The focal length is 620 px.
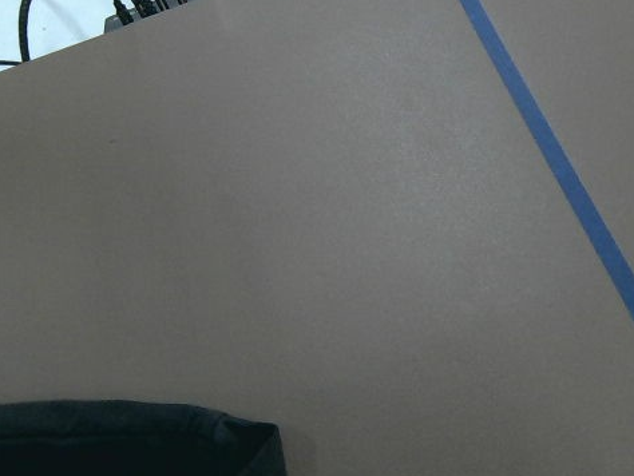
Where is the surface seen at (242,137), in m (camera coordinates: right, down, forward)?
(-0.040, -0.055, 0.337)

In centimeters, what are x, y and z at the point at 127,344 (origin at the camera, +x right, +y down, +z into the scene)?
(-8.9, 5.0, 30.2)

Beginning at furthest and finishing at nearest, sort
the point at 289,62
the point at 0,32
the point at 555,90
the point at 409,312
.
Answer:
1. the point at 0,32
2. the point at 289,62
3. the point at 555,90
4. the point at 409,312

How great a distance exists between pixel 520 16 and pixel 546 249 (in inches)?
5.47

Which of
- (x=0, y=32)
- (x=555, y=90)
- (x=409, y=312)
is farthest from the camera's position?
(x=0, y=32)

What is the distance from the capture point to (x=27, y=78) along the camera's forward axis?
382 millimetres

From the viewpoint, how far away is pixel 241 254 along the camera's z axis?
31.0cm

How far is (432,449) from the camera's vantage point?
0.259 metres

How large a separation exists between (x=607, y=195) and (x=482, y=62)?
0.325 ft

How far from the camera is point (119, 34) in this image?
383 millimetres

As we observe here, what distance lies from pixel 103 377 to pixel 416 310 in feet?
0.487

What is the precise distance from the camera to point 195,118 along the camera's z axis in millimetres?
348

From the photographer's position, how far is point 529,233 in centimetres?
28.6

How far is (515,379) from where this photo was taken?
0.861 ft

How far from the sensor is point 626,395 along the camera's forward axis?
0.824ft

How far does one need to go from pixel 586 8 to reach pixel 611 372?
0.649ft

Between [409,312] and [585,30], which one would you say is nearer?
[409,312]

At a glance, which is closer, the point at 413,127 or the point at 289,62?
the point at 413,127

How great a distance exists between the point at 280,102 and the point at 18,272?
162 mm

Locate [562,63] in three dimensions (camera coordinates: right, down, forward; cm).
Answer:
(13.0, -9.2, 31.6)

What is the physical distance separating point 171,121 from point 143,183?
4.1 cm

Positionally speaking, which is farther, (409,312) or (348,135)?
(348,135)

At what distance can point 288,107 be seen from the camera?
0.339 m
